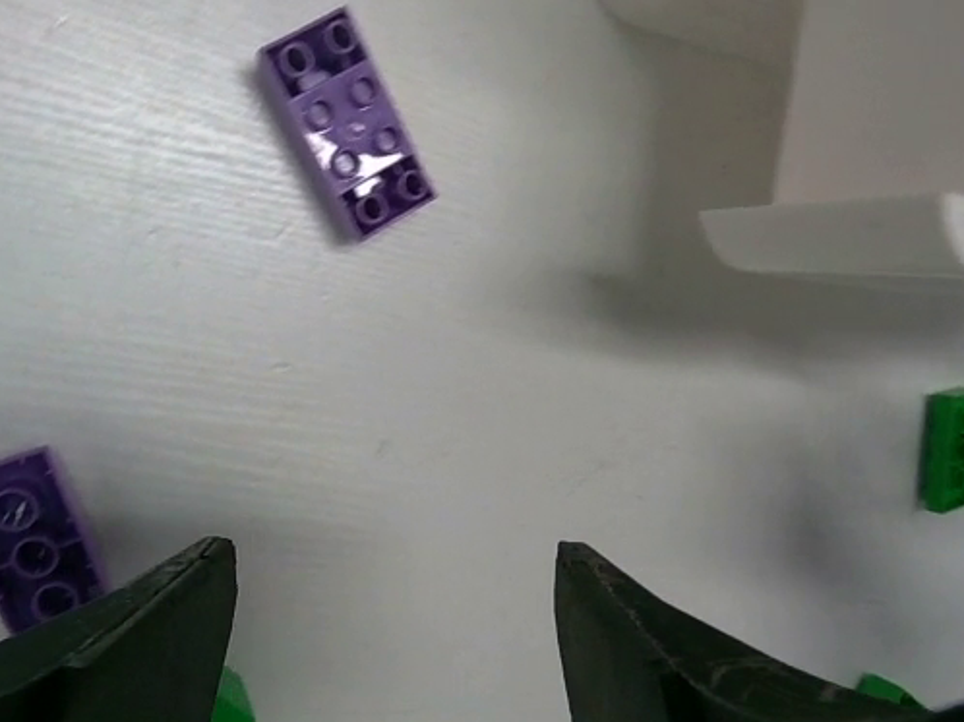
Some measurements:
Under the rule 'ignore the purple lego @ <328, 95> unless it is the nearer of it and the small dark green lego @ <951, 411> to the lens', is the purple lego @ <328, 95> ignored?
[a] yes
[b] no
b
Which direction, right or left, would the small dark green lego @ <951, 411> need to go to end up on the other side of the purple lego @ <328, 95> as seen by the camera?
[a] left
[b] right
a
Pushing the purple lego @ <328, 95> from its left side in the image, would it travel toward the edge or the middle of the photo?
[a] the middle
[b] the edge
a
